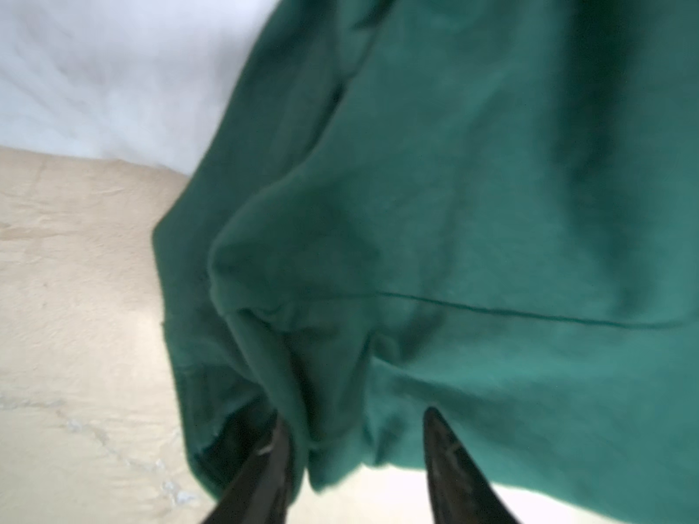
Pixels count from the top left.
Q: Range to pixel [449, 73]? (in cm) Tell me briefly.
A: Around 8.2 cm.
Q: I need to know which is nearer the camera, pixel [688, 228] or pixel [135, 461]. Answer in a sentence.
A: Pixel [688, 228] is in front.
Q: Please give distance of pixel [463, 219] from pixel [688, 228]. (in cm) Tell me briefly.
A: Just about 6.3 cm.
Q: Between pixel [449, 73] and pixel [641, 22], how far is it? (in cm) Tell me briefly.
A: About 4.8 cm.
